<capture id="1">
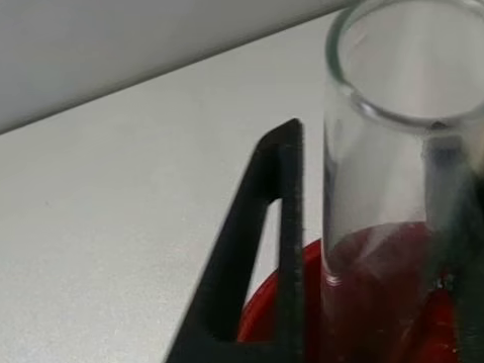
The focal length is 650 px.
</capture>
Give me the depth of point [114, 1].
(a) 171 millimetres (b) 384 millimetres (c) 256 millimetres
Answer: (c)
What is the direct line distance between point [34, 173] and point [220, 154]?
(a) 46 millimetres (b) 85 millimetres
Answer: (b)
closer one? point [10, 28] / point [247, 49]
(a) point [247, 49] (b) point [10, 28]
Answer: (b)
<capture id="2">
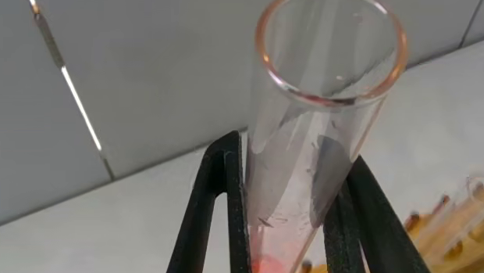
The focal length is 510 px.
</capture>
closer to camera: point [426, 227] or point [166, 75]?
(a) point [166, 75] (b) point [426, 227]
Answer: (b)
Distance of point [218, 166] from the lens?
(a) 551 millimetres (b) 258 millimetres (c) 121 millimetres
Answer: (c)
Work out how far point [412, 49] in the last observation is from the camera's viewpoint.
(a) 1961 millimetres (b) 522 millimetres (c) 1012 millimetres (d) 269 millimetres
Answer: (b)
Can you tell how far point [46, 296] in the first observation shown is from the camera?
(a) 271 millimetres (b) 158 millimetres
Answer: (a)
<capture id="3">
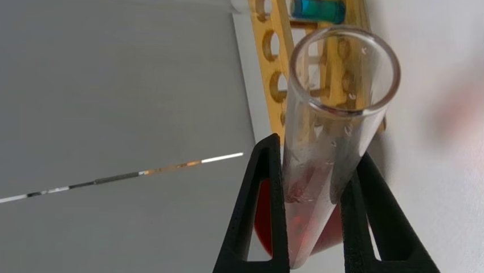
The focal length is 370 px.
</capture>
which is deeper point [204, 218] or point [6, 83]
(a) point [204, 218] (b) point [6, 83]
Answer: (a)
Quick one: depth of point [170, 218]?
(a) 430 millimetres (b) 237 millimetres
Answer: (a)
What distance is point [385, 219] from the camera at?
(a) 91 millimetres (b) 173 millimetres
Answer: (a)
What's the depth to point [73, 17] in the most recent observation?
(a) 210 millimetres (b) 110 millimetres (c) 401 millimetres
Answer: (c)
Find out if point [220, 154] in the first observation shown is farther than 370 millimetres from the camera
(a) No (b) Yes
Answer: (a)
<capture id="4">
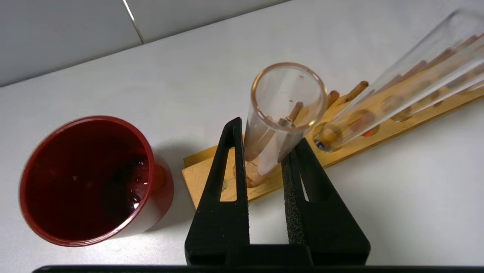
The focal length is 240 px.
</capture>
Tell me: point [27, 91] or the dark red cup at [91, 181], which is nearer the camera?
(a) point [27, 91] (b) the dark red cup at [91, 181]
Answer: (b)
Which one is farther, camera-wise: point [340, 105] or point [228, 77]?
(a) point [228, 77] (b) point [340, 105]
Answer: (a)
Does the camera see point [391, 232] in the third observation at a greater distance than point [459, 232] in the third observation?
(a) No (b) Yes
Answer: (a)
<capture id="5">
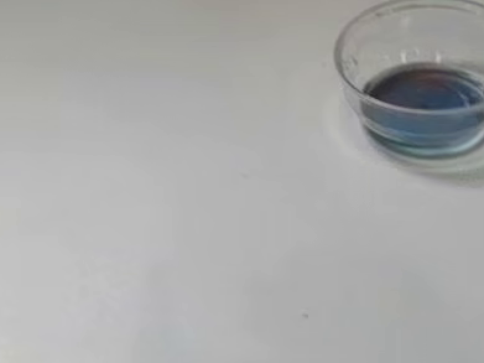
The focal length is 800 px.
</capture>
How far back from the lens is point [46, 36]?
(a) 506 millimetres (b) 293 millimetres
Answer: (a)
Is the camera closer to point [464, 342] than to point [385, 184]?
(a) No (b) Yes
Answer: (b)
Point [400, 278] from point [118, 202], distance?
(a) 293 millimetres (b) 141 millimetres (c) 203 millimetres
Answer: (b)
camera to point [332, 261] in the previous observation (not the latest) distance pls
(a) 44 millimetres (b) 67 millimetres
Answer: (b)
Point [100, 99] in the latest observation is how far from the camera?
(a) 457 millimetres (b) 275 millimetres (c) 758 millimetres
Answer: (a)
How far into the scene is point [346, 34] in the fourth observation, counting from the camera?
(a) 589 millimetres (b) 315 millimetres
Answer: (b)
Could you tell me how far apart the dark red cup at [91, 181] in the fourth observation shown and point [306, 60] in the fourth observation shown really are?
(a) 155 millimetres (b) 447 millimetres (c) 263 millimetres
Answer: (c)
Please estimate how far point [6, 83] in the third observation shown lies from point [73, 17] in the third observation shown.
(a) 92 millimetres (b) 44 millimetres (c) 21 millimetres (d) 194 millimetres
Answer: (a)
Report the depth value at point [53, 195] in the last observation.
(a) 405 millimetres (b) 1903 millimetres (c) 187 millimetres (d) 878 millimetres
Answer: (a)
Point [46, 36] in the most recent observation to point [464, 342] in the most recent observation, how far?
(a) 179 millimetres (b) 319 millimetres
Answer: (b)
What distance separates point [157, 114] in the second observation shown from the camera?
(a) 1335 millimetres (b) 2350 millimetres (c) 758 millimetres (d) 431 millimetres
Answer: (d)
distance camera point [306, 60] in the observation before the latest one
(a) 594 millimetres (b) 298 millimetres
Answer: (b)
